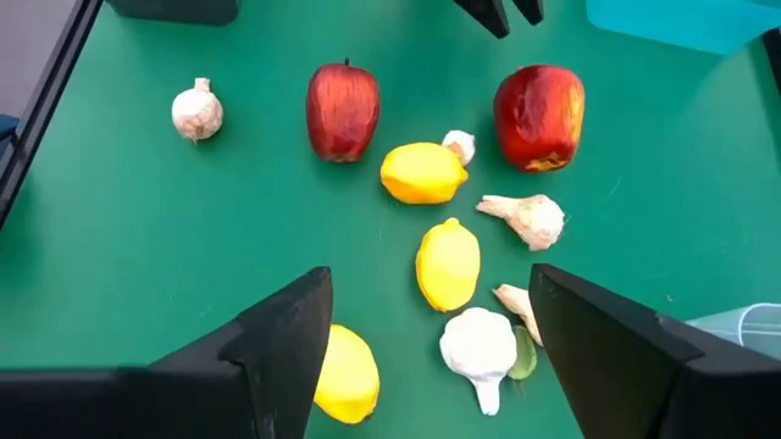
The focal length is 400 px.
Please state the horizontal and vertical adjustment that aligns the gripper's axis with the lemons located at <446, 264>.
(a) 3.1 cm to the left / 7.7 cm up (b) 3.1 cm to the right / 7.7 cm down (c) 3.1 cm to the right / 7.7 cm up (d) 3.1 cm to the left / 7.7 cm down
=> (b)
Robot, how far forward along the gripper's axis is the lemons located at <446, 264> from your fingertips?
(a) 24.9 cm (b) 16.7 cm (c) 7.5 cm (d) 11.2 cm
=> (b)
